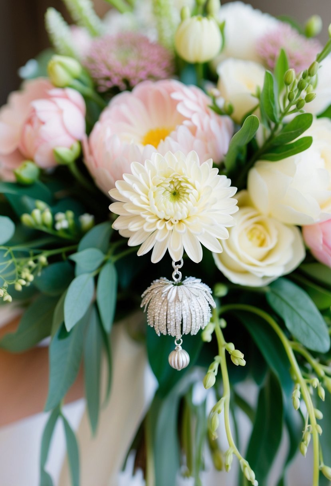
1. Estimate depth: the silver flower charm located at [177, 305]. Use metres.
Approx. 0.260m.
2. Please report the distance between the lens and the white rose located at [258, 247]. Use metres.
Approx. 0.325m.
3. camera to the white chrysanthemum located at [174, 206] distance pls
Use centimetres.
Approx. 25.4cm.
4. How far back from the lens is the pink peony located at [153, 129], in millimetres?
Approx. 348mm.
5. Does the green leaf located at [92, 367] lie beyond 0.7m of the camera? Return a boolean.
False
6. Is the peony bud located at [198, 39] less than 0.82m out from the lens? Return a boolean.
True
